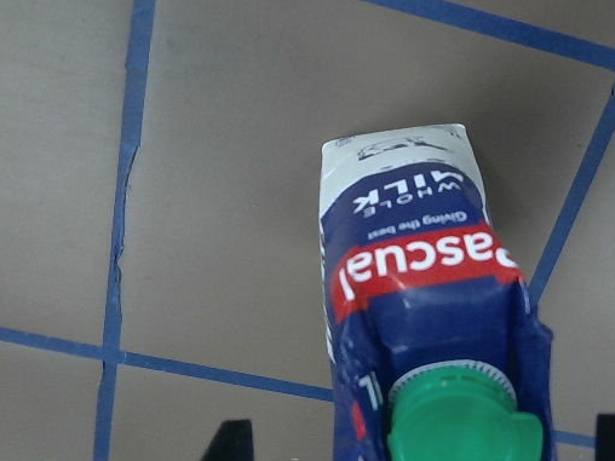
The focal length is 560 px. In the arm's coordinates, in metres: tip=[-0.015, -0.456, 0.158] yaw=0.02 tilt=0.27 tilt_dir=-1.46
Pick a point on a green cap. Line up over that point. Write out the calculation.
Green cap: at (461, 443)
Spot straight below the gripper: (421, 432)
Offset right in the image: about 0.006 m
Offset up in the image: about 0.020 m
Image right, in the arm's axes = (cos(yaw), sin(yaw)) = (cos(0.02), sin(0.02)) = (1.000, 0.020)
Image up, in the arm's axes = (-sin(yaw), cos(yaw)) = (-0.020, 1.000)
Move = offset right * image right + offset up * image up = 0.006 * (1.000, 0.020) + 0.020 * (-0.020, 1.000) = (0.006, 0.020) m
Target = tip + move = (-0.015, -0.456) + (0.006, 0.020) = (-0.009, -0.436) m
Length of the move = sqrt(0.006^2 + 0.020^2) = 0.021 m
Lined up before the move (within 0.02 m)? 0.021 >= 0.02, so no
